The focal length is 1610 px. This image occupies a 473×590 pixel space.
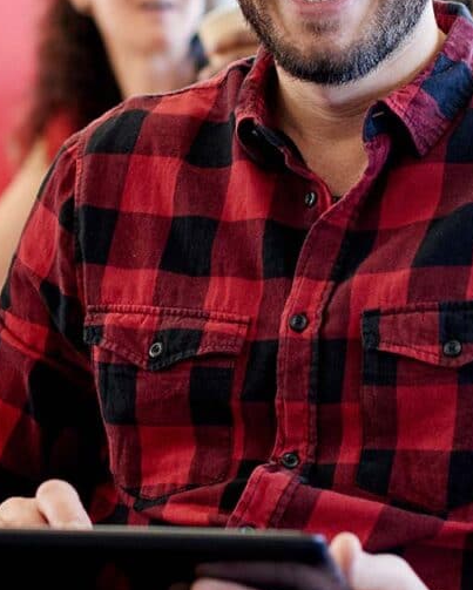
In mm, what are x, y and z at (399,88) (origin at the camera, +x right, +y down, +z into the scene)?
(133, -168, 1303)

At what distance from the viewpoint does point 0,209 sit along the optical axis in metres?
3.26

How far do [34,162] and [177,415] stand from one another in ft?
6.46

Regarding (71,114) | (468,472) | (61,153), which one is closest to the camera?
(468,472)

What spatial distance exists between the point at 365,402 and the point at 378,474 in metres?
0.05

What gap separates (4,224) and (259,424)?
79.0 inches

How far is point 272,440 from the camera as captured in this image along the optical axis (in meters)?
1.26

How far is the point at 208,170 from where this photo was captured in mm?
1365

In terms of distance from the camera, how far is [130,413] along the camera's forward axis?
1.31m

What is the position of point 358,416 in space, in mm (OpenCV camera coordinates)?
(93, 92, 1224)

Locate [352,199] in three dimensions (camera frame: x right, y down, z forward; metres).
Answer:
(0.09, -0.07, 1.25)

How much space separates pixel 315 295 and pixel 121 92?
6.48 ft

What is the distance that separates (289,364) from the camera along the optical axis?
1236 millimetres

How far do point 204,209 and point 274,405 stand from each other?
0.19m

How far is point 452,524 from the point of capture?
3.84 ft

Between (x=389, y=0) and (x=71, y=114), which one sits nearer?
(x=389, y=0)

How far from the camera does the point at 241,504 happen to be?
121 cm

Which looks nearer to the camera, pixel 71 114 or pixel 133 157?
pixel 133 157

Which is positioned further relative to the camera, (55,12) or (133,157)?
(55,12)

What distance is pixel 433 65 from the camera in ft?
4.21

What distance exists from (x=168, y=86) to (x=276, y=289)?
183 centimetres

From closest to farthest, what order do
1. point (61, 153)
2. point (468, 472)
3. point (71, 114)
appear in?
point (468, 472) → point (61, 153) → point (71, 114)

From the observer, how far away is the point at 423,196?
49.3 inches
